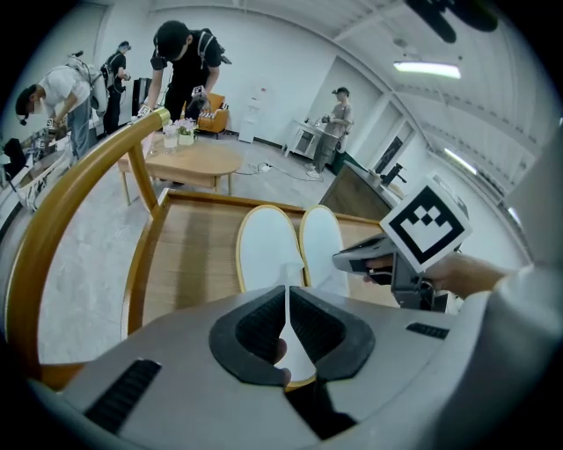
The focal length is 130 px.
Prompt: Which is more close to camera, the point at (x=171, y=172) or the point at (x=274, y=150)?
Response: point at (x=171, y=172)

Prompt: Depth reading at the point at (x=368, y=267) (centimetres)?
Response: 15.5

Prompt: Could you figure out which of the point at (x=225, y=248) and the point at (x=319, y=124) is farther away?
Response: point at (x=319, y=124)

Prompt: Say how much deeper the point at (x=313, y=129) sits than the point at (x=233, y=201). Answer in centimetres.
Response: 205.8

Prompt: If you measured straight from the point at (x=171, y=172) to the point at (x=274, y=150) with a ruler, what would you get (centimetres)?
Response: 244.4

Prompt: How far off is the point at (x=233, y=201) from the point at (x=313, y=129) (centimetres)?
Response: 282.0

